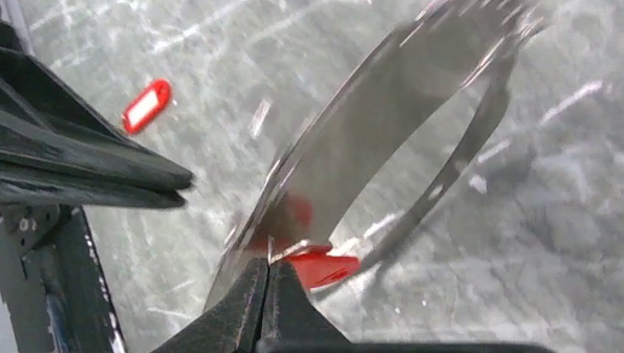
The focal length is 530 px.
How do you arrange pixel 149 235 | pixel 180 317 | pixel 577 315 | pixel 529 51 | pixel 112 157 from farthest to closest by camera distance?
pixel 149 235, pixel 180 317, pixel 529 51, pixel 577 315, pixel 112 157

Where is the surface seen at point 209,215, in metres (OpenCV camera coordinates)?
(-0.064, 0.024, 0.324)

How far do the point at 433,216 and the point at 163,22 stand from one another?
239mm

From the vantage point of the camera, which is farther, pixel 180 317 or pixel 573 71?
pixel 180 317

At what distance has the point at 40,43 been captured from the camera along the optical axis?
45.5cm

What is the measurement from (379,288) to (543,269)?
0.076 m

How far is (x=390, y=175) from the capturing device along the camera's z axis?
0.864 feet

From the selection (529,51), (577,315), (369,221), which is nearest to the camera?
(577,315)

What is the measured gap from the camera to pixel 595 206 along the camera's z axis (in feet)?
0.701

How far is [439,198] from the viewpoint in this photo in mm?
248

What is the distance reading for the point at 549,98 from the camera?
22.9 cm

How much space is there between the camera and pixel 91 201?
0.135 meters

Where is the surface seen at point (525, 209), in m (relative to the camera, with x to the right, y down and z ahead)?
(0.092, 0.014, 0.227)

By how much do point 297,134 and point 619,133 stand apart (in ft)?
0.509

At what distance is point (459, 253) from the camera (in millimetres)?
240

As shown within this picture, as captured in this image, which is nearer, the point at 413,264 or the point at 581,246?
the point at 581,246

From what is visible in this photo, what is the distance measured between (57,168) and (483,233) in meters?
0.178

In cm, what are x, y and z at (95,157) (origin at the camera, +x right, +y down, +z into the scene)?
(-5.5, -0.5, 13.2)

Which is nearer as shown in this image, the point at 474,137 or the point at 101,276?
the point at 474,137

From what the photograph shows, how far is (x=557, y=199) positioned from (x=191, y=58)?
0.788ft

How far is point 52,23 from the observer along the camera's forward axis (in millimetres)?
448

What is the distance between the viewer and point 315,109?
29.3 centimetres

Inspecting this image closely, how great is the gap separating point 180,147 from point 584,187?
0.237m
